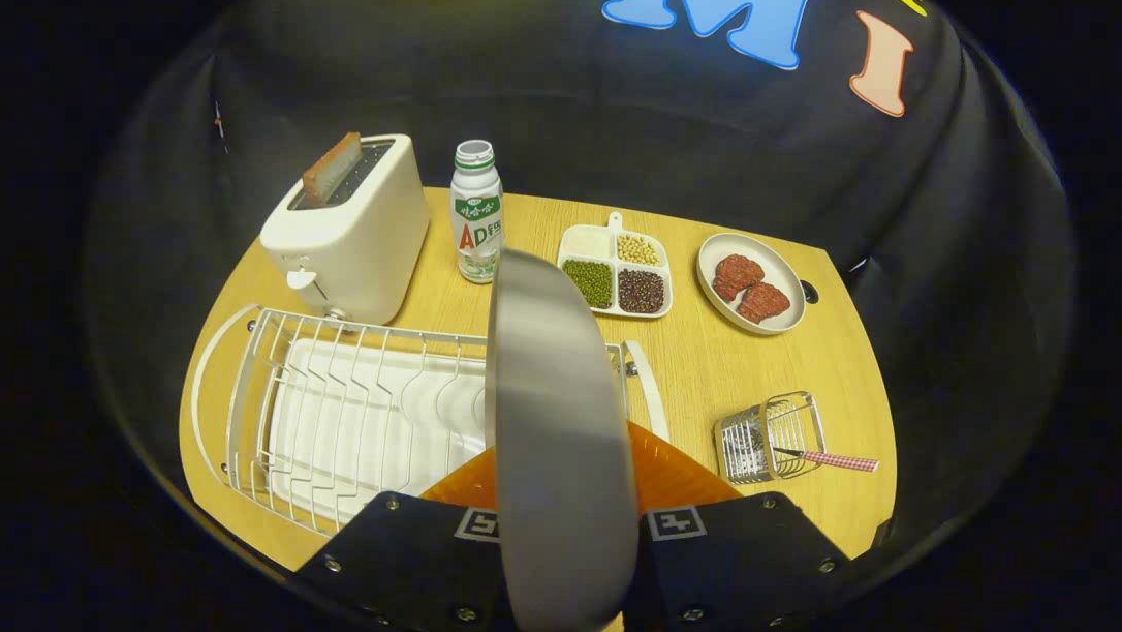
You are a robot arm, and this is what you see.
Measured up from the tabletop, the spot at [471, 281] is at 0.0 inches.
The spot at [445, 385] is 0.6 inches above the tabletop.
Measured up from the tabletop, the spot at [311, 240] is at 6.4 inches.
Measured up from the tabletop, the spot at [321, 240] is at 6.4 inches.
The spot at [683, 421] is 0.0 inches above the tabletop.
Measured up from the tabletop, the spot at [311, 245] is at 6.3 inches.
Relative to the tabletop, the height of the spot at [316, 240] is 6.4 inches.
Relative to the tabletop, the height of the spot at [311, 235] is 6.5 inches.
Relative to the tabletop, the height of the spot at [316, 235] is 6.5 inches.
